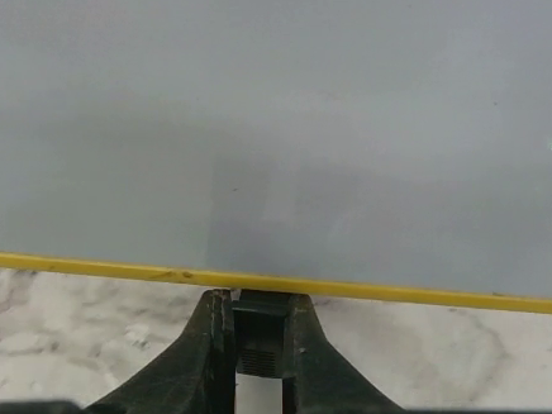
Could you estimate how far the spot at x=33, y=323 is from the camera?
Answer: 16 cm.
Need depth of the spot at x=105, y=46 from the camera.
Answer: 8 cm.
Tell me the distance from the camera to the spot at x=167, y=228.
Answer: 12 cm.
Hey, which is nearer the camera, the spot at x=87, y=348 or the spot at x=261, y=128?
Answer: The spot at x=261, y=128.
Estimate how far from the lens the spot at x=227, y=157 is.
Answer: 10 cm.
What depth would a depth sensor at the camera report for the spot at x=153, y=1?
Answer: 8 cm.
